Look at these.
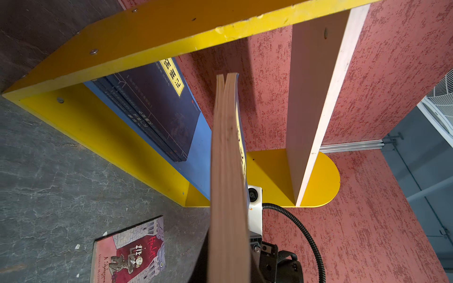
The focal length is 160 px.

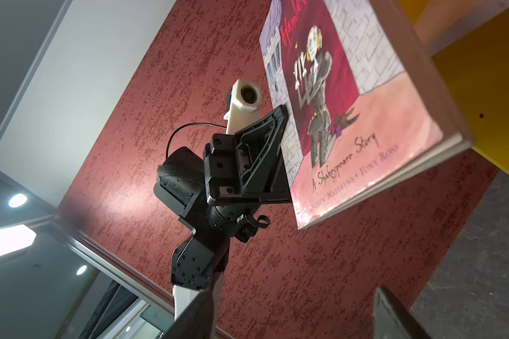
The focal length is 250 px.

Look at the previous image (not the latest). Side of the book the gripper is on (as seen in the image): right
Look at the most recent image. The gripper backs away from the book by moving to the left.
